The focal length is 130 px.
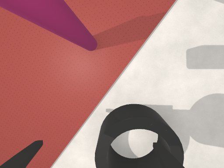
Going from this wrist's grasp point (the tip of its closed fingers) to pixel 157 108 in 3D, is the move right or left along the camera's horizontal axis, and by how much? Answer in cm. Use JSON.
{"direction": "right", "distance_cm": 8.0}

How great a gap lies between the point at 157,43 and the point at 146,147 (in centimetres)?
15.7

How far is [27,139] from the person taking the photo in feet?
3.225

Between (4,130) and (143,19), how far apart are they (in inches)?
50.71

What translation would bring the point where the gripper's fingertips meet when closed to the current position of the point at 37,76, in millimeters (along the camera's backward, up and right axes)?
(-795, 105, -514)

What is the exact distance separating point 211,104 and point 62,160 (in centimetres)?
24.6

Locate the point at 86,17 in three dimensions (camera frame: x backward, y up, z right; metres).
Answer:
(-0.837, 0.432, -0.167)

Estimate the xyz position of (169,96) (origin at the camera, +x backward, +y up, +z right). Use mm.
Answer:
(-188, -19, 83)

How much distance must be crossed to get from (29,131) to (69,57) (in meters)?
0.647

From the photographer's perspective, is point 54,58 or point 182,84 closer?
point 182,84

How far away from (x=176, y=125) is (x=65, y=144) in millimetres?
998

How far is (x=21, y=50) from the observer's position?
0.880m

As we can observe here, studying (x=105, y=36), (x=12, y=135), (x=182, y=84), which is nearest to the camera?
(x=182, y=84)

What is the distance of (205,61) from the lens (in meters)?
0.178

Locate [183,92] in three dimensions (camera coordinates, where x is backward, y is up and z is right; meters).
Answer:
(-0.186, -0.012, 0.103)

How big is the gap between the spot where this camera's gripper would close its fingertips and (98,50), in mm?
810

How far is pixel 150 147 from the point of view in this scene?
201mm

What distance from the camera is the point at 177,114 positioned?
19.1 cm

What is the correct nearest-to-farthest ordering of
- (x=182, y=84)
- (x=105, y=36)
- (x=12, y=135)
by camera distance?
(x=182, y=84), (x=105, y=36), (x=12, y=135)

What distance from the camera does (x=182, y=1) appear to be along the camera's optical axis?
6.59 inches

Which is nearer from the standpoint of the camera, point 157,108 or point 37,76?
point 157,108

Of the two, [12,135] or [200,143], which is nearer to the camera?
[200,143]

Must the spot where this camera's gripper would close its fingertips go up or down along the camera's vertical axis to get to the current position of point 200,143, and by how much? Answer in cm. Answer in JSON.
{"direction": "down", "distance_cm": 4.1}

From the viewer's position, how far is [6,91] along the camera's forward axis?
0.928 m

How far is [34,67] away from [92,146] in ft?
2.910

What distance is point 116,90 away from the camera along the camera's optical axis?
0.617 feet

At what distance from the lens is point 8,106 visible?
0.946 metres
